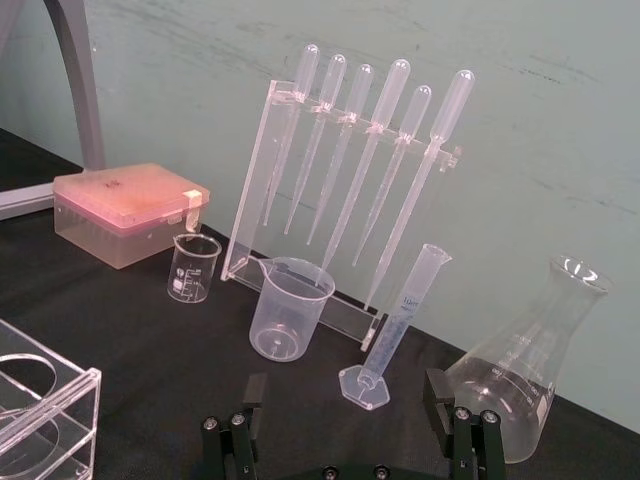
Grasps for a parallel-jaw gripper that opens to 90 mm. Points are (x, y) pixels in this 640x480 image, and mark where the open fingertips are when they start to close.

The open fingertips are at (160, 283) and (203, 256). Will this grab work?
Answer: No

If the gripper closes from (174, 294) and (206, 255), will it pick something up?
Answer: No

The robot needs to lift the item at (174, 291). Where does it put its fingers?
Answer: [[168, 259], [219, 285]]

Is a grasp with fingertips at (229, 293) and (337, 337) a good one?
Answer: Yes

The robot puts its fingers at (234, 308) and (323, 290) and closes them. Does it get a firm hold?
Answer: No

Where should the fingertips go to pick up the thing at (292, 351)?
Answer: [[237, 287], [336, 321]]

